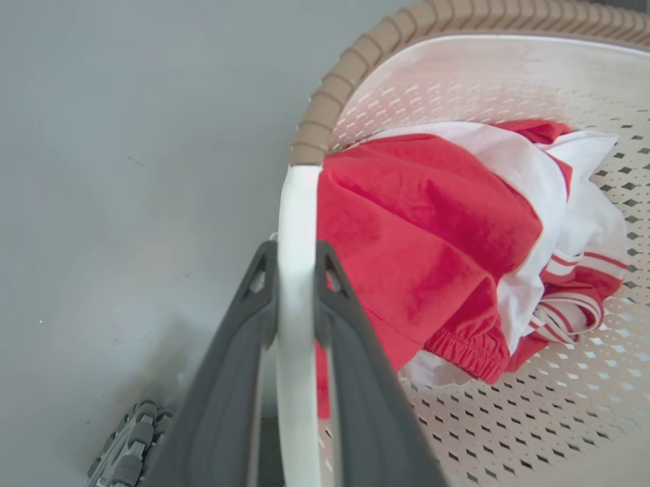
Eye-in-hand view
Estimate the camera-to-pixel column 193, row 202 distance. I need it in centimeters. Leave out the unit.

21.8

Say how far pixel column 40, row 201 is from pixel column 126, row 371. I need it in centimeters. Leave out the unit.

12.9

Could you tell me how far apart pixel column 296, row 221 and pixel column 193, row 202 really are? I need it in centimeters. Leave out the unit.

15.6

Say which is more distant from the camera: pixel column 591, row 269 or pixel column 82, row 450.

pixel column 591, row 269

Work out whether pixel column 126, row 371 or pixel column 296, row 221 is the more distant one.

pixel column 126, row 371

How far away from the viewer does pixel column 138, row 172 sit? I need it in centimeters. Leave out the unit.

20.5

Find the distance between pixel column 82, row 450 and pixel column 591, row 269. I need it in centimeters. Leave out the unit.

38.4

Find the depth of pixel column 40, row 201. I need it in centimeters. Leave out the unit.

18.8

